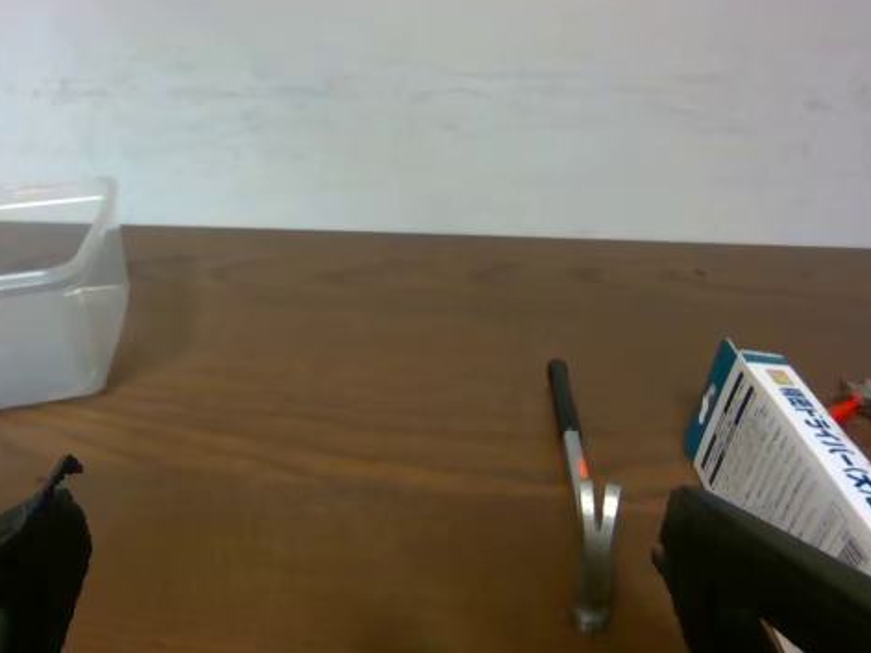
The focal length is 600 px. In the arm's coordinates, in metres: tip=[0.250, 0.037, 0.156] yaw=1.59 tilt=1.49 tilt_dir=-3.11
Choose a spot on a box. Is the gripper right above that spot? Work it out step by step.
Box: pixel (777, 459)
Spot straight below the gripper: below the image
Error right in the image ≈ 0.169 m
Error up in the image ≈ 0.130 m
Image right, in the arm's axes = (cos(yaw), sin(yaw)) = (cos(1.59), sin(1.59)) = (-0.019, 1.000)
Image up, in the arm's axes = (-sin(yaw), cos(yaw)) = (-1.000, -0.019)
Move = error right × image right + error up × image up = 0.169 × (-0.019, 1.000) + 0.130 × (-1.000, -0.019) = (-0.133, 0.167) m
New position = tip + move = (0.250, 0.037) + (-0.133, 0.167) = (0.117, 0.204) m
Distance to move = √((-0.133)² + 0.167²) = 0.213 m
Lined up (within 0.02 m)? 0.213 ≥ 0.02, so no
